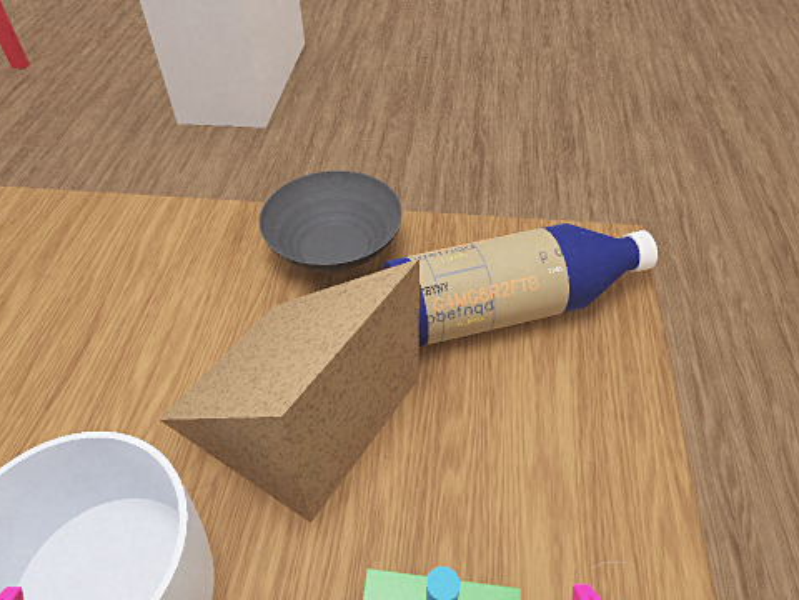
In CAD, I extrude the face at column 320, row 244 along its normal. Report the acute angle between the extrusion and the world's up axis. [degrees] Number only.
0
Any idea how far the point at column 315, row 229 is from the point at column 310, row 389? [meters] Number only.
0.277
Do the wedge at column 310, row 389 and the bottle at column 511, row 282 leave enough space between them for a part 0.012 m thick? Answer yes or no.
No.
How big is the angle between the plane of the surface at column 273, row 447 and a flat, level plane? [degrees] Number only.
90
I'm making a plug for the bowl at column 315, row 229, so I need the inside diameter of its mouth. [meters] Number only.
0.117
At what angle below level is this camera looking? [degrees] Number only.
48
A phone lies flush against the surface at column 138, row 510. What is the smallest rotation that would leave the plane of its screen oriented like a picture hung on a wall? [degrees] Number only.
90
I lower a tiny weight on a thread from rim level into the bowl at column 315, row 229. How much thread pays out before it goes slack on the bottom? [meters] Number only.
0.037
